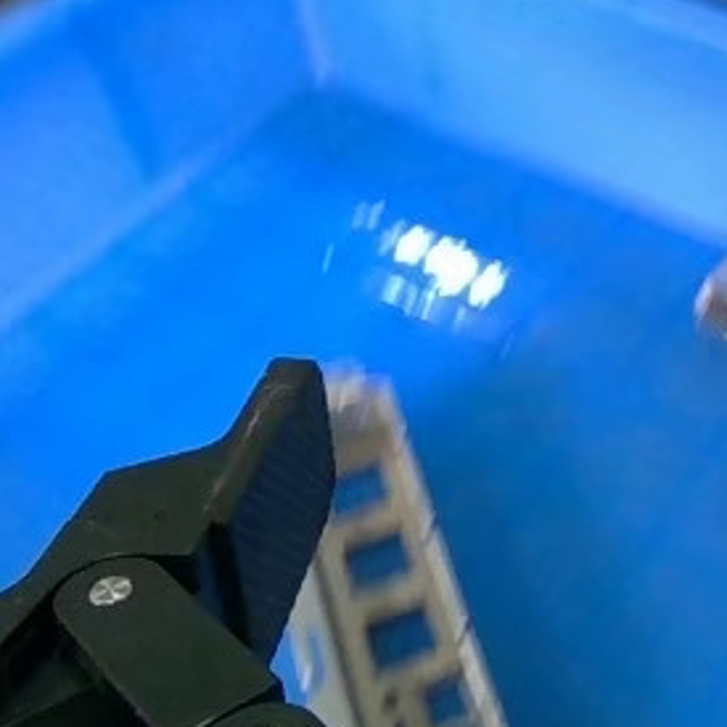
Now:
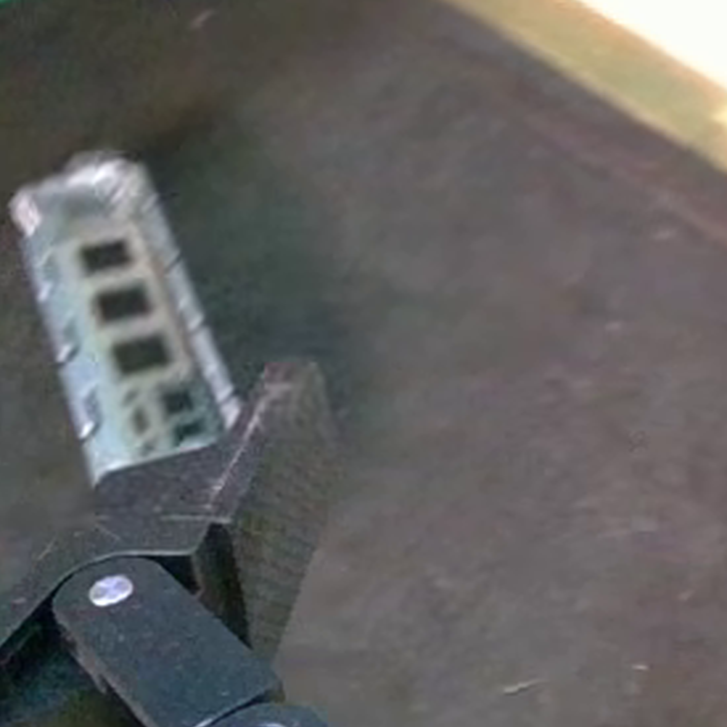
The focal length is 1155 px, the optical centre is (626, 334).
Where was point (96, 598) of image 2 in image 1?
on the gripper
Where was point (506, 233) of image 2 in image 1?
out of view
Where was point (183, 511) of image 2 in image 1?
on the gripper
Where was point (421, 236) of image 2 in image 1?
out of view
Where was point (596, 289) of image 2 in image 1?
out of view
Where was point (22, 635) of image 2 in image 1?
on the gripper
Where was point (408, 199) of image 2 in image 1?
out of view
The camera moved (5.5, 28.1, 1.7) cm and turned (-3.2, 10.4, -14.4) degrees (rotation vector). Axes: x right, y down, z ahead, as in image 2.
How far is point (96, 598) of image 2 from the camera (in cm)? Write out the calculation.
In image 1: it moves with the camera, so can't triangulate
Depth ≈ 10.5 cm
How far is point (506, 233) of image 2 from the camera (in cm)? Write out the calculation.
In image 1: out of view, so can't triangulate
Depth ≈ 38.1 cm
